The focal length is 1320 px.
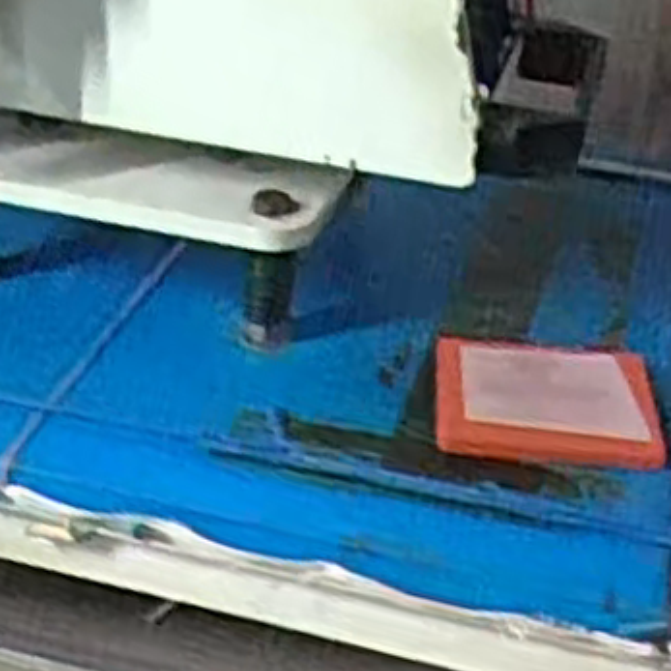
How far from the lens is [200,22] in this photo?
53.9 centimetres

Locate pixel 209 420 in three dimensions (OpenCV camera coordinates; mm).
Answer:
(-52, 36, 549)

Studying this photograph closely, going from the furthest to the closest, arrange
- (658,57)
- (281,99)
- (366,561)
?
(658,57), (281,99), (366,561)

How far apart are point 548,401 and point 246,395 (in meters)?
0.129

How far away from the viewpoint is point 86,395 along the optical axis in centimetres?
54.7

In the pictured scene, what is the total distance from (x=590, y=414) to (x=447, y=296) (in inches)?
3.49

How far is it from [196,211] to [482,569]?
0.196 meters

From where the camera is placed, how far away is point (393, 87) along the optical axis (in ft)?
1.746

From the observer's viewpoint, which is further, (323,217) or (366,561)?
(323,217)

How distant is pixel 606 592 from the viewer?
482 millimetres

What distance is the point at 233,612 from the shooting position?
1.727 ft

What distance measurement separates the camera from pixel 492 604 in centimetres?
48.4

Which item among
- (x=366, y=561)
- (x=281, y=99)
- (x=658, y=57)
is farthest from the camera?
(x=658, y=57)

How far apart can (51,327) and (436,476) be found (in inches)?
7.20

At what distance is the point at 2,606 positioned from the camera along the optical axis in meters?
0.613

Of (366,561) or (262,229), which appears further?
(262,229)

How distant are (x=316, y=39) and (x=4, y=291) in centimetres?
18.7

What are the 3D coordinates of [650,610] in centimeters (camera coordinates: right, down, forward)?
(11.4, 10.0, 47.8)

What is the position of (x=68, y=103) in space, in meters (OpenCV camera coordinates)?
(-0.115, -0.099, 0.571)

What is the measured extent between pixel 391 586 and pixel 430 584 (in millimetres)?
15

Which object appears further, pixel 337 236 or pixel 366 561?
pixel 337 236

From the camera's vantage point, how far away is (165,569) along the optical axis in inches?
20.50

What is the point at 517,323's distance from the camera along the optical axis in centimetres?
61.8
